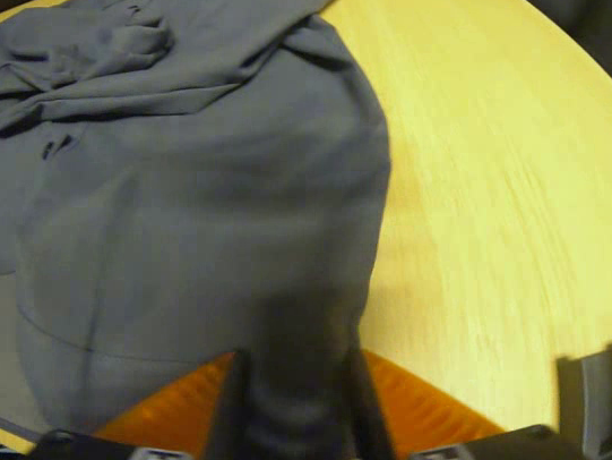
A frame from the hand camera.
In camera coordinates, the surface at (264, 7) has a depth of 10.4 in.
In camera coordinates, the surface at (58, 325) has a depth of 5.7 in.
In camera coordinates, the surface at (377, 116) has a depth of 8.4 in.
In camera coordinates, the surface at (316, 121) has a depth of 8.7 in.
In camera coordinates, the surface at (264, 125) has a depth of 8.7 in.
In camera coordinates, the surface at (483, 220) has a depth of 7.1 in.
